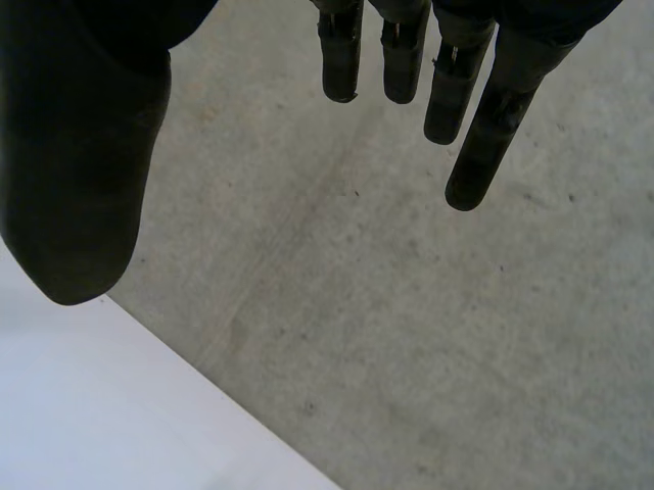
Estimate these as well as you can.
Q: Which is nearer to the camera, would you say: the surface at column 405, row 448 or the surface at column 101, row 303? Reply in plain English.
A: The nearer to the camera, of the surface at column 405, row 448 and the surface at column 101, row 303, is the surface at column 405, row 448.
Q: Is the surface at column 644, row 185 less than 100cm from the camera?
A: yes
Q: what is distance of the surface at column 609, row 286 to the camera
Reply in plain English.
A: The range from the camera to the surface at column 609, row 286 is 59.9cm.
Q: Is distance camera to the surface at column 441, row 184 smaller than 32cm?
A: no
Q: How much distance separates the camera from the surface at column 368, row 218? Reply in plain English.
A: The depth of the surface at column 368, row 218 is 68.9cm.
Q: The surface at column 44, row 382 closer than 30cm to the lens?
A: no
